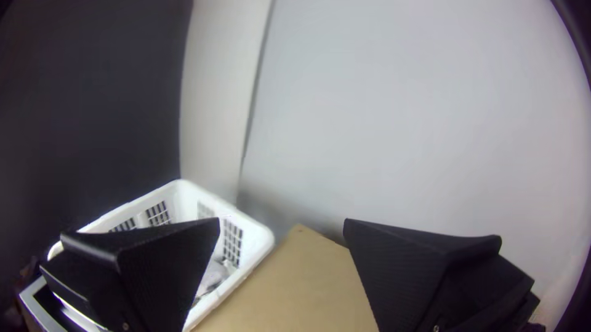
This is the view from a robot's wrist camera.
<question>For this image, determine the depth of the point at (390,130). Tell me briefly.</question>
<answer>About 0.579 m from the camera.</answer>
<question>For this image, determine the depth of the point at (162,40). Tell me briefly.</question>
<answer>About 0.850 m from the camera.</answer>
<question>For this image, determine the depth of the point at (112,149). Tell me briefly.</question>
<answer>About 0.878 m from the camera.</answer>
